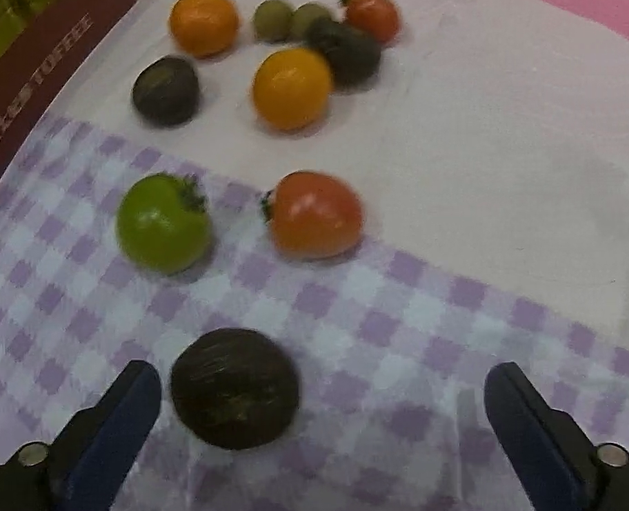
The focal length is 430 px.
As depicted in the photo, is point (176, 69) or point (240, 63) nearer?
point (176, 69)

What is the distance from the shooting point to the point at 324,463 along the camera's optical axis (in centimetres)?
13.6

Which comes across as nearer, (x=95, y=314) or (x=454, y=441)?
(x=454, y=441)

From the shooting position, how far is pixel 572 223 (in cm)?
16.8

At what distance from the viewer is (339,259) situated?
167 millimetres

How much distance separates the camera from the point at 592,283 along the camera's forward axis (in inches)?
6.12

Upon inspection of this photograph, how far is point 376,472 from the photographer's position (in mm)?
134

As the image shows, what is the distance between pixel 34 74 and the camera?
0.20 metres

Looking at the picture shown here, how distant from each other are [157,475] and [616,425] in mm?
181

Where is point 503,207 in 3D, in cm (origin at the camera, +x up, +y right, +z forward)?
(2.1, 8.3, 17.3)

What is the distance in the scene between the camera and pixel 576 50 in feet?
0.72

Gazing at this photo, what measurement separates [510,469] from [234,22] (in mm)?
251

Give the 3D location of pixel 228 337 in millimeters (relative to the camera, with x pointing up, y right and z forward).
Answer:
(-26, -27, 130)

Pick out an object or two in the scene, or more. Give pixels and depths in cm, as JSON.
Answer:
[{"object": "tray", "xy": [38, 83], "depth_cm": 20.1}, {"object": "dark round fruit", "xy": [236, 407], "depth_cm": 12.2}, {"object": "red tomato", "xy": [317, 215], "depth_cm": 14.8}, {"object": "green tomato", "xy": [163, 224], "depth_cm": 14.5}]

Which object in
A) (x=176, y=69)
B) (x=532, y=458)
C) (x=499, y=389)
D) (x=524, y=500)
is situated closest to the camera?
(x=532, y=458)

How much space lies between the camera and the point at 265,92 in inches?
6.87

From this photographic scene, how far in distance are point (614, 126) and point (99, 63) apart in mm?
319

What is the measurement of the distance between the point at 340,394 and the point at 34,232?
0.541ft
